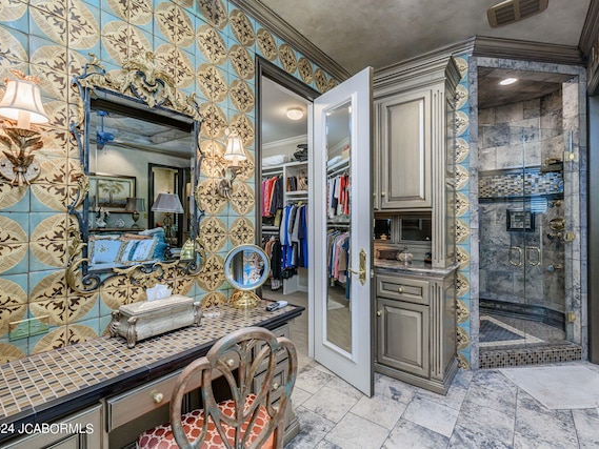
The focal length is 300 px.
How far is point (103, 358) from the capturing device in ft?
3.76

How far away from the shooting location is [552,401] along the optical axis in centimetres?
196

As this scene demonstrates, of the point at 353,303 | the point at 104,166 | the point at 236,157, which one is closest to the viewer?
the point at 104,166

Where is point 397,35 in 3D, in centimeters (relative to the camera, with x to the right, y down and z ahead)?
(81, -156, 240)

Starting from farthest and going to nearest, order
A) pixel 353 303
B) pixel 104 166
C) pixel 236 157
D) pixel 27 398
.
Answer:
1. pixel 353 303
2. pixel 236 157
3. pixel 104 166
4. pixel 27 398

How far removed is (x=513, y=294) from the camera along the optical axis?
11.0 feet

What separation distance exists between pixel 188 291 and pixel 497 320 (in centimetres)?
332

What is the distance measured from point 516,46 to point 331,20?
5.41 feet

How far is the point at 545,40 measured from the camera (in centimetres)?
243

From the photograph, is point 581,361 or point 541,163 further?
point 541,163

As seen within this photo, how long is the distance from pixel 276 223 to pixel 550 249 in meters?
3.47

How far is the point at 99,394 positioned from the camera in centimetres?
94

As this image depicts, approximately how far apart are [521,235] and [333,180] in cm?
241

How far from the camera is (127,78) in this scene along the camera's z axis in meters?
1.46

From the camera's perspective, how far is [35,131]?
1.18m

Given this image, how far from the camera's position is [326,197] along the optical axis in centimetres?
250

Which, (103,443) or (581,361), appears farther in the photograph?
(581,361)

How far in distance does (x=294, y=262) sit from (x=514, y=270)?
2803 millimetres

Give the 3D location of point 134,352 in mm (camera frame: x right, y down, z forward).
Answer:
(-638, 499, 1178)

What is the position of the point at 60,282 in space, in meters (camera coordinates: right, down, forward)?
(-1.00, 0.24, 1.28)

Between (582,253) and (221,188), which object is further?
(582,253)

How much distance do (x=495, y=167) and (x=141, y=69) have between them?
387 centimetres

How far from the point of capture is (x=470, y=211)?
2.46 meters
